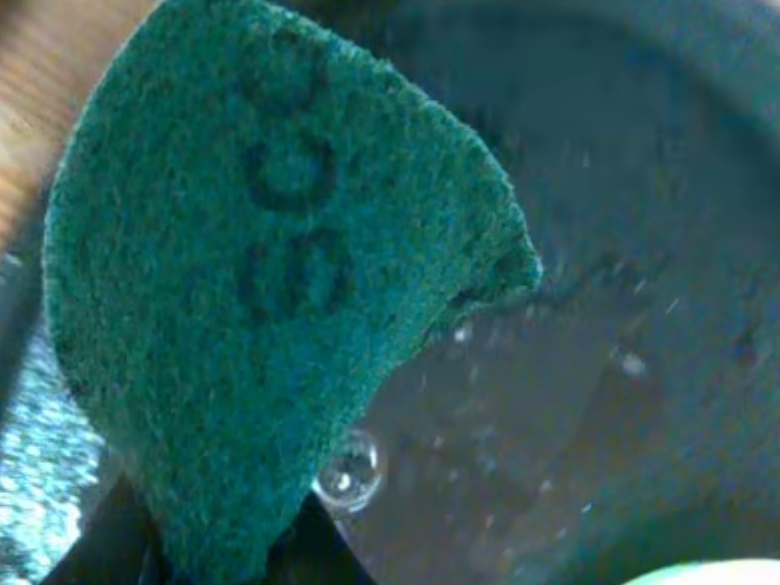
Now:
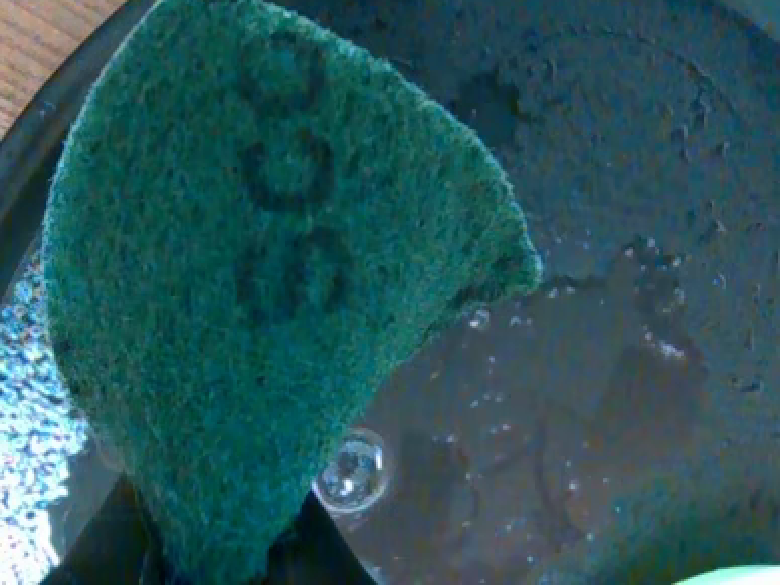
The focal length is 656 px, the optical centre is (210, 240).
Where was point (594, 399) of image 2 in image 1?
[567, 406]
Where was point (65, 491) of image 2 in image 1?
[94, 479]
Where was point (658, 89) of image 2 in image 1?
[624, 130]
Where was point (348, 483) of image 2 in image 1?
[346, 477]
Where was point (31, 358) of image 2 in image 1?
hidden
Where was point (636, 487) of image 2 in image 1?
[605, 488]
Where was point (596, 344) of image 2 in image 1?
[568, 357]
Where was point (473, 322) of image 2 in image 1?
[459, 336]
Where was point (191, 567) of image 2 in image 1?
on the gripper
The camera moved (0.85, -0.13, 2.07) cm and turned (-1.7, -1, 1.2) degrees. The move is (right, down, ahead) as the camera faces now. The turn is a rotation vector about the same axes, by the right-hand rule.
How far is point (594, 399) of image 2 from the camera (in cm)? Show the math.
Same point in image 1: (567, 406)
Lens distortion: small
With the camera's turn undone = (567, 406) rotated by (1.7, 1, -1.2) degrees = (583, 379)
Parallax in y = 379 - 399 = -20 px
Pixels from centre = 379 - 240 = 139 px
Depth = (focal length · move down - pixels from centre · move ahead) / parallax = (656 · (-0.13) - 139 · 2.07) / (-20) = (-85.28 - 287.73) / (-20) = -373.01 / (-20) = 18.7 cm
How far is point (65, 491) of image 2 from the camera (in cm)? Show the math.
Same point in image 1: (94, 479)
Lens distortion: small
With the camera's turn undone = (94, 479) rotated by (1.7, 1, -1.2) degrees = (112, 459)
Parallax in x = 112 - 65 = 47 px
Pixels from centre = 112 - 210 = -98 px
Depth = (focal length · move right - pixels from centre · move ahead) / parallax = (656 · 0.85 - (-98) · 2.07) / 47 = (557.6 - (-202.86)) / 47 = 760.46 / 47 = 16.2 cm
